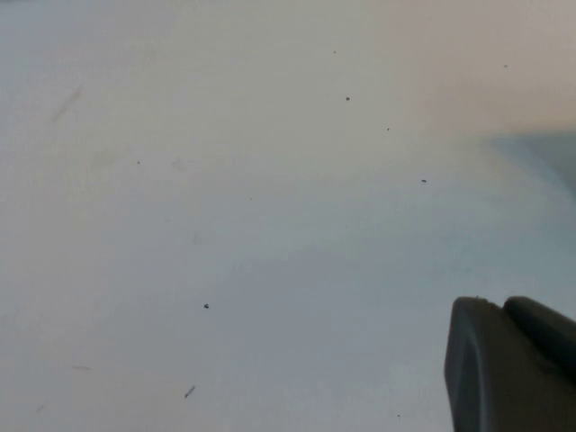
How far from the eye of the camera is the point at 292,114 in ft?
1.309

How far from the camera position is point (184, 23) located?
500 millimetres

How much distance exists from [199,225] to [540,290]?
18.7 centimetres

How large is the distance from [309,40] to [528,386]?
44.6cm

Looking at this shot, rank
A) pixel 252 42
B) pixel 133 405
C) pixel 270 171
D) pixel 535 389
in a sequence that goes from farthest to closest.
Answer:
1. pixel 252 42
2. pixel 270 171
3. pixel 133 405
4. pixel 535 389

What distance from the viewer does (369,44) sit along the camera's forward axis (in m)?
0.467

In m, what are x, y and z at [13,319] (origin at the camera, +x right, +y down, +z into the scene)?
(-0.140, 0.050, 0.284)

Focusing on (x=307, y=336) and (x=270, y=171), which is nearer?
(x=307, y=336)

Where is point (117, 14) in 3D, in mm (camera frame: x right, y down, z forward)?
(-156, -195, 511)

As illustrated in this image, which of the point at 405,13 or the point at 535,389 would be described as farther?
the point at 405,13

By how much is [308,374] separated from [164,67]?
300 millimetres

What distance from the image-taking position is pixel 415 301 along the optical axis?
273 millimetres

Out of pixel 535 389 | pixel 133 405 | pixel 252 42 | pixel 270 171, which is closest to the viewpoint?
pixel 535 389

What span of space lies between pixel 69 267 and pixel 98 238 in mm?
24

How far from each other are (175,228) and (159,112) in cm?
12.0

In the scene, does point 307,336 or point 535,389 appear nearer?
point 535,389

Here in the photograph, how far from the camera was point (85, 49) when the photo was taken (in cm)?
46.7

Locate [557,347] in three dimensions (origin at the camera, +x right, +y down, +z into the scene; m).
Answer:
(0.043, 0.020, 0.087)

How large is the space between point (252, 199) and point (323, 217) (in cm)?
4.7

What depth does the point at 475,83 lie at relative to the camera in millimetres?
413

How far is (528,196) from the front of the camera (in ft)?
1.045

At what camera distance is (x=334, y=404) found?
0.239 meters

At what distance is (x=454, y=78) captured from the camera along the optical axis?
0.419 metres
